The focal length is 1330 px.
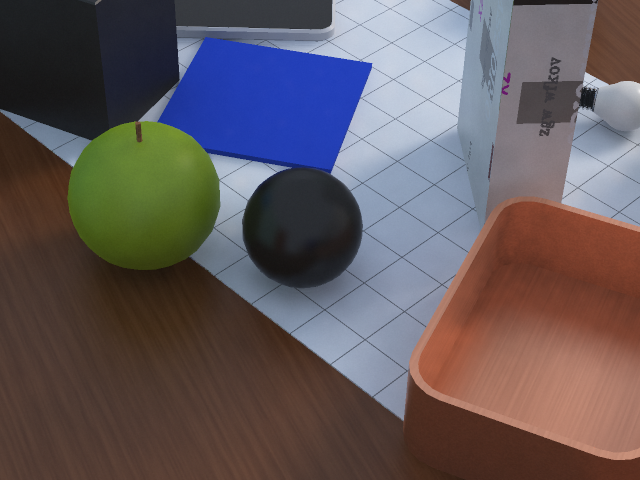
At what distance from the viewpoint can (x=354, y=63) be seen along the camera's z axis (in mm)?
768

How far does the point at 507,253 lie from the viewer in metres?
0.639

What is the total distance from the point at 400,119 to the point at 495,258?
131 mm

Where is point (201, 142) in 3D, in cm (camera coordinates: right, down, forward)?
(-6.3, -5.2, 71.1)

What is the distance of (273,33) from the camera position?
0.785 m

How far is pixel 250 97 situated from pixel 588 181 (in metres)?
0.192

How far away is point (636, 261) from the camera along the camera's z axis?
61.6cm

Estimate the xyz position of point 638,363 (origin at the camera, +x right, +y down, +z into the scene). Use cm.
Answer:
(14.3, 5.6, 59.8)

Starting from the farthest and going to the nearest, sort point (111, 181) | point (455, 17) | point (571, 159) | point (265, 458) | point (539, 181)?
point (455, 17)
point (571, 159)
point (539, 181)
point (111, 181)
point (265, 458)

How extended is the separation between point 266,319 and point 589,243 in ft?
0.509

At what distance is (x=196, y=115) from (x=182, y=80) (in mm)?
34

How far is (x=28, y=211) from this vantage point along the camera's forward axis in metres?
0.674

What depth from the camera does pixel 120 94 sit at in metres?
0.701

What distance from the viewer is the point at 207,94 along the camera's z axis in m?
0.744

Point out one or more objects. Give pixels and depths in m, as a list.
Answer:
- ball (302, 227): 0.596 m
- bulb (615, 104): 0.714 m

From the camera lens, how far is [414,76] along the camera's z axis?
30.13 inches

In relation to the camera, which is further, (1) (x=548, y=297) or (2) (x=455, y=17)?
(2) (x=455, y=17)
